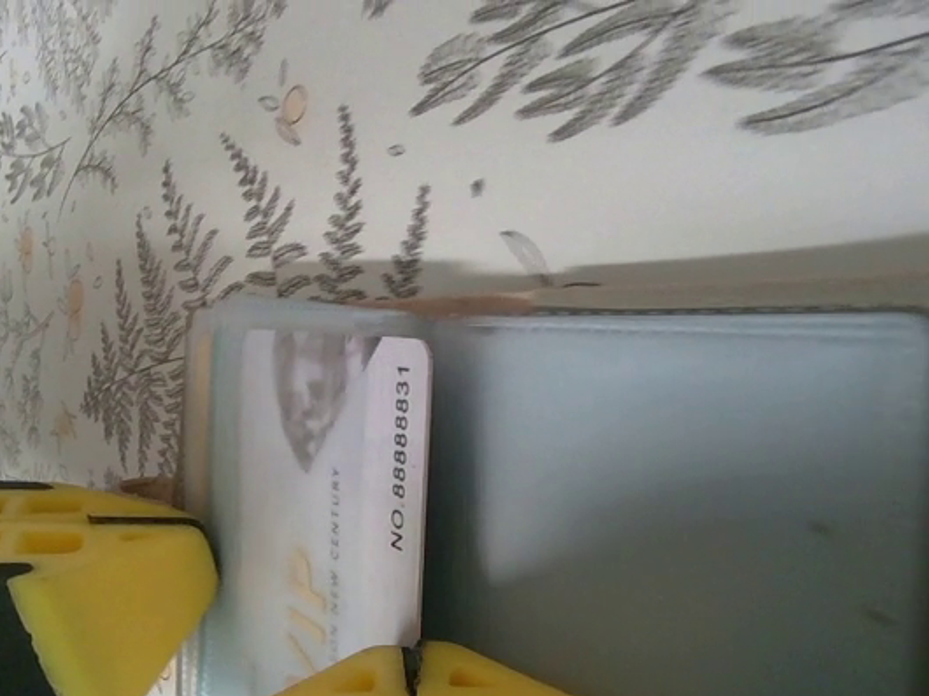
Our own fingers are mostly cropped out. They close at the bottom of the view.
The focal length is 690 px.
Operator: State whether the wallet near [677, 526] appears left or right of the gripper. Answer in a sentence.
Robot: To reach the wallet near [677, 526], the hand has to go right.
